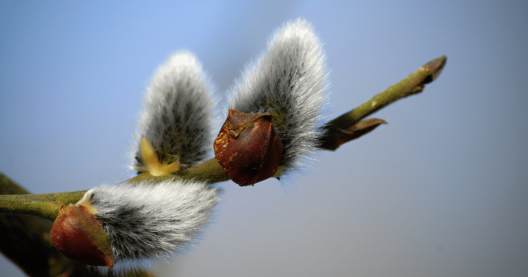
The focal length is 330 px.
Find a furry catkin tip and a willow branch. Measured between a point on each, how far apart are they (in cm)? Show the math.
Furry catkin tip: at (288, 90), depth ≈ 4.3 cm
Willow branch: at (382, 101), depth ≈ 4.3 cm
Difference across the image ≈ 1.2 cm
Depth difference = 4.3 - 4.3 = 0.0 cm
Distance = √(difference across the image² + depth difference²) = √(1.2² + 0.0²) = 1.2 cm
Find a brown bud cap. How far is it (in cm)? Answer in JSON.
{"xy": [248, 147], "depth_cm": 3.9}
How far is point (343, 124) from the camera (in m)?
0.04
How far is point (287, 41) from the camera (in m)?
0.04
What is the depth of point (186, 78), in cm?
5.5
